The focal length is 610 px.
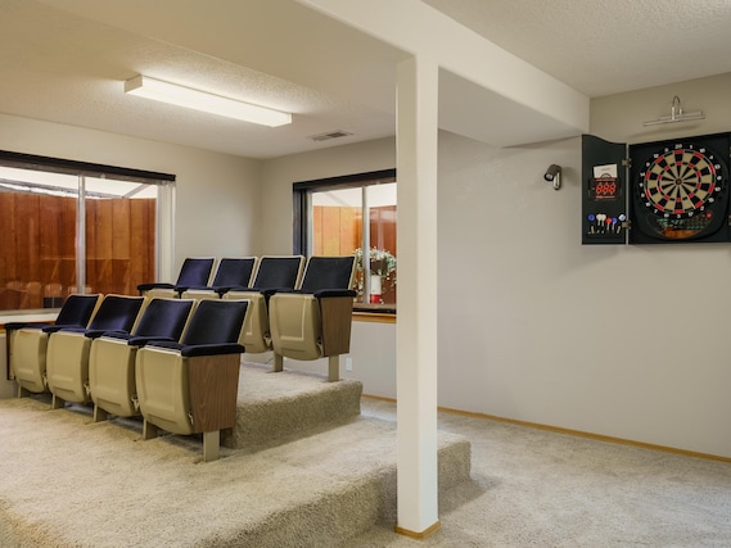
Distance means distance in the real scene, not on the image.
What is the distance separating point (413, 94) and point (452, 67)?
40 centimetres

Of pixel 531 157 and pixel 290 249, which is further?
pixel 290 249

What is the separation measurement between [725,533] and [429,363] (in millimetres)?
1646

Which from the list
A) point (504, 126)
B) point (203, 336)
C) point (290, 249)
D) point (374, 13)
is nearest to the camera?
point (374, 13)

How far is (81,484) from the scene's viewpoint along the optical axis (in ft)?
9.36

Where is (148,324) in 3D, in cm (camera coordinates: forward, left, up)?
(406, 147, -34)

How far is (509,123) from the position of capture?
4271 mm

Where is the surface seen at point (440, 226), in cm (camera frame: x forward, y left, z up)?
(549, -67, 43)

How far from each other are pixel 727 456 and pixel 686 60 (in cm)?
257

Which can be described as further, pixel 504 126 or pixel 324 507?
pixel 504 126

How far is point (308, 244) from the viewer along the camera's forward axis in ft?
22.1

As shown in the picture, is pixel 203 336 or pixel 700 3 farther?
pixel 203 336

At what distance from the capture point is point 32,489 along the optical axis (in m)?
2.78

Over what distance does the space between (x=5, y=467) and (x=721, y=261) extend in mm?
4463

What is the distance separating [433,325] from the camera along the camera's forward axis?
9.92ft

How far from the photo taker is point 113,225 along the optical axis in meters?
5.85

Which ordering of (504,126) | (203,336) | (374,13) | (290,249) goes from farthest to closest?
(290,249), (504,126), (203,336), (374,13)

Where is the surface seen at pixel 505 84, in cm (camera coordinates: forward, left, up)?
(359, -82, 112)

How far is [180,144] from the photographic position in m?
6.18

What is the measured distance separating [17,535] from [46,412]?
1996mm

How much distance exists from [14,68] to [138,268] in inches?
99.9

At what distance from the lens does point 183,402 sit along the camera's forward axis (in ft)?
10.3

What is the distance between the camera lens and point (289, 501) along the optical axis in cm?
270
